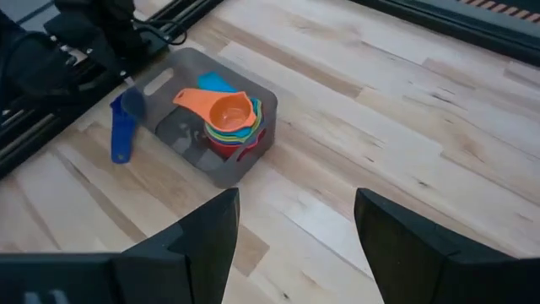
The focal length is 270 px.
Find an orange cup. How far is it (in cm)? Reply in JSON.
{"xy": [222, 108], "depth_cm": 38.5}
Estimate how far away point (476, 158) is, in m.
0.382
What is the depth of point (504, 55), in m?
0.467
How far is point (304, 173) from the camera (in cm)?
39.4
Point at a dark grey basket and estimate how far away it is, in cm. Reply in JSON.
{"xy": [171, 122], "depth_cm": 45.7}
